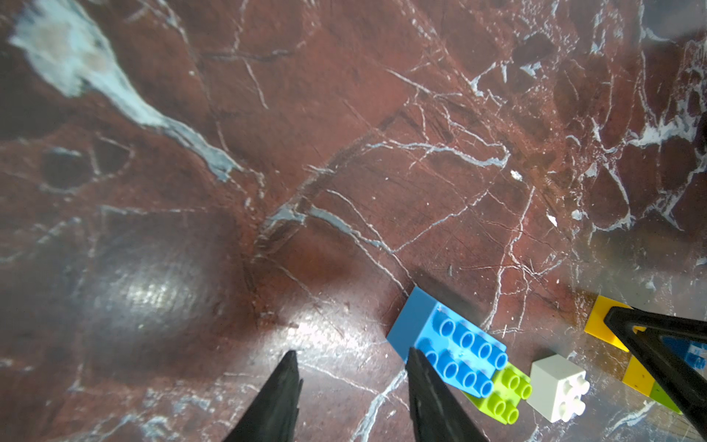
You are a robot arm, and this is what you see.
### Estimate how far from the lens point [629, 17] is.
Somewhere near 168 millimeters.

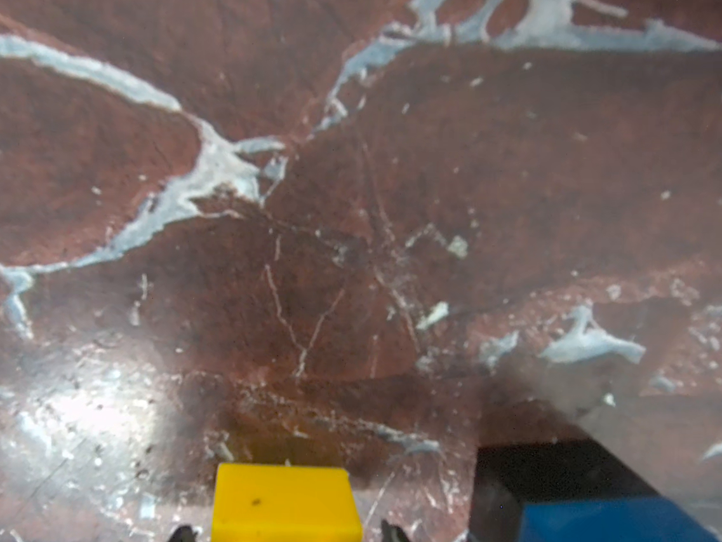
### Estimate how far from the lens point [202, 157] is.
Somewhere near 83 millimeters.

